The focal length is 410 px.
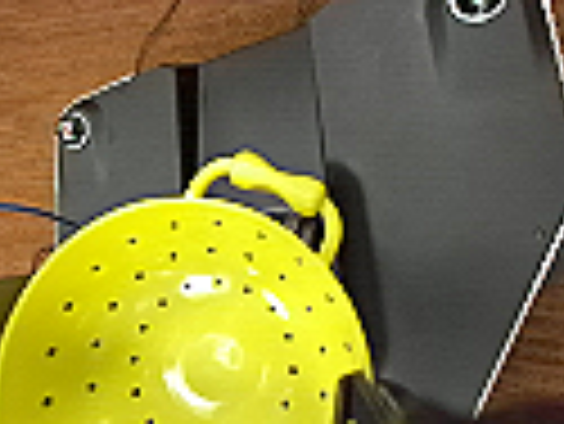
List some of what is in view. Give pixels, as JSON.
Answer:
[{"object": "yellow perforated bowl", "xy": [178, 331]}]

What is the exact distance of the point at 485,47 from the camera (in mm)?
373

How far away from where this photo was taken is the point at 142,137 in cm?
55.3

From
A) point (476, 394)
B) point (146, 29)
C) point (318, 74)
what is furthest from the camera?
point (146, 29)

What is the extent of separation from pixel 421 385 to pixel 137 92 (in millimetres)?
498

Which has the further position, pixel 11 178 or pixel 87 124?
pixel 11 178

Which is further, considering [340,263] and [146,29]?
[146,29]

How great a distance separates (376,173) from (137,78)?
14.48 inches

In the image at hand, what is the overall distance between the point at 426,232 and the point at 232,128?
28.7 centimetres

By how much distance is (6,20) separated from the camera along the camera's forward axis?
1006 millimetres

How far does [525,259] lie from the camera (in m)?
0.33

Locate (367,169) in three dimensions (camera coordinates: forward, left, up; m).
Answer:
(0.405, -0.086, 0.043)

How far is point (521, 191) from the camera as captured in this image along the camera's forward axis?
34.3cm

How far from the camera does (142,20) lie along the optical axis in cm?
86.7

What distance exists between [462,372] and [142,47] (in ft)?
2.68

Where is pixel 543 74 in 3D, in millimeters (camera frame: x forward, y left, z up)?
(348, -232, 122)

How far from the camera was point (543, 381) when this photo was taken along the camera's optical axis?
1.863ft

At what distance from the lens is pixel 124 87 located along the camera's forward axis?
58.0 centimetres
